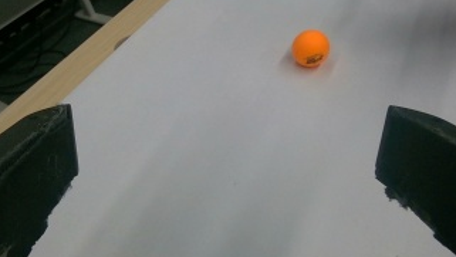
Query: Find the true width of the ball at (310, 48). Round it.
Result: 4 cm
Query: Guess how far the ball at (310, 48) is from the lens. Round it.
Result: 32 cm
